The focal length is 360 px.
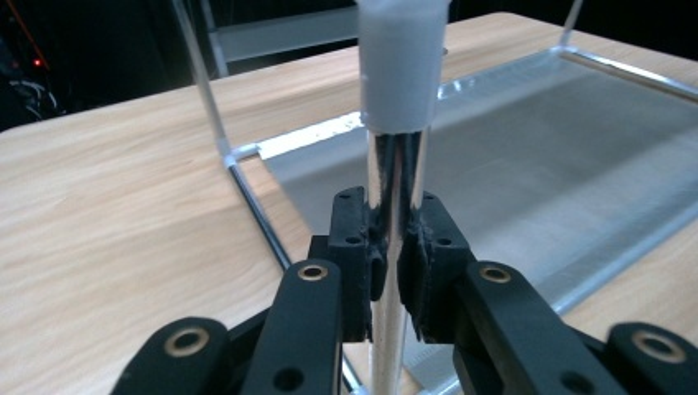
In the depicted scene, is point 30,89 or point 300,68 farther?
point 30,89

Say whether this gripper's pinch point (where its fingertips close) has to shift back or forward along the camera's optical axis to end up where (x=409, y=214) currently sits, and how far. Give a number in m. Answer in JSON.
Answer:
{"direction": "back", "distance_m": 0.028}

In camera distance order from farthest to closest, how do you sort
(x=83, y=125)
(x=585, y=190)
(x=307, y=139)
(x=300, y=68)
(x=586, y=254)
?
(x=300, y=68) > (x=83, y=125) > (x=307, y=139) > (x=585, y=190) > (x=586, y=254)

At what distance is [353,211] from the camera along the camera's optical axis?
0.308 ft

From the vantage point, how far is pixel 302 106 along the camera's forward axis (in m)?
0.413

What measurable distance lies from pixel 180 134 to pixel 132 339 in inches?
9.18

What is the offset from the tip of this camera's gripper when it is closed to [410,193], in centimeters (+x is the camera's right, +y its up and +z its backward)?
(0.4, 0.8, 3.1)

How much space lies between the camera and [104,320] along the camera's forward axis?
213 mm

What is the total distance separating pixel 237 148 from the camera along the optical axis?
34.9cm

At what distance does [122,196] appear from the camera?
0.983ft

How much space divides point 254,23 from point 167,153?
142.0cm

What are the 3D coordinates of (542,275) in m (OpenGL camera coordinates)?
(0.124, -0.050, -0.226)

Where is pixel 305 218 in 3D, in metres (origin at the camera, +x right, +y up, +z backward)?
(-0.033, -0.016, -0.273)

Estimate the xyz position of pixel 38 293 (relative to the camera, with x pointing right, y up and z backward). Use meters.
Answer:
(-0.200, -0.063, -0.229)

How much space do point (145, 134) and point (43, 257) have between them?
167 mm

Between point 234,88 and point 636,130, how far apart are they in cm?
45.1

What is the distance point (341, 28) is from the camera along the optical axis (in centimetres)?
169.7

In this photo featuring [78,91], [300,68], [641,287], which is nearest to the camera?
[641,287]

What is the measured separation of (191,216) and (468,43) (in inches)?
18.95

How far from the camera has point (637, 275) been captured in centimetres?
22.4

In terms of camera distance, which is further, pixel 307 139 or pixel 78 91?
pixel 78 91

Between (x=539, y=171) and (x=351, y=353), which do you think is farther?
(x=539, y=171)

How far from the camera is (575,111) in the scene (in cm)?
38.4

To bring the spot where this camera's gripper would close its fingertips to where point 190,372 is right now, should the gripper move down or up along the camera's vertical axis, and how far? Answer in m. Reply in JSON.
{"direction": "down", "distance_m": 0.019}

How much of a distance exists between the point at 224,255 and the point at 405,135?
8.15 inches

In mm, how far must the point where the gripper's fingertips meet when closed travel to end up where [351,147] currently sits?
238

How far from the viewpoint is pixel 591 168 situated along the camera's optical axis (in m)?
0.306
